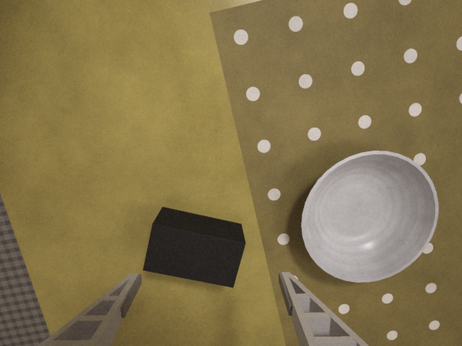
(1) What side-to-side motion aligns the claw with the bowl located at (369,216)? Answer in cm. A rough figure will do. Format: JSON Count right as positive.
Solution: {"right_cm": 15}
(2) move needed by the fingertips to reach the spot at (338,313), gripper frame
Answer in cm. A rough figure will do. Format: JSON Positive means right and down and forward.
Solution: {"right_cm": 13, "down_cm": 13, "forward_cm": 12}
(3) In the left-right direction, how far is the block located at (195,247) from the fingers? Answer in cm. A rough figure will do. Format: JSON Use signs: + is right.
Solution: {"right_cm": -2}
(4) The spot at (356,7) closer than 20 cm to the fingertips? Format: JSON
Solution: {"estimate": false}
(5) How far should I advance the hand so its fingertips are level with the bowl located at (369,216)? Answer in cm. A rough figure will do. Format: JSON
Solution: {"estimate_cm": 12}
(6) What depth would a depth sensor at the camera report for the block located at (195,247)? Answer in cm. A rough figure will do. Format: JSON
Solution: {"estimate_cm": 24}
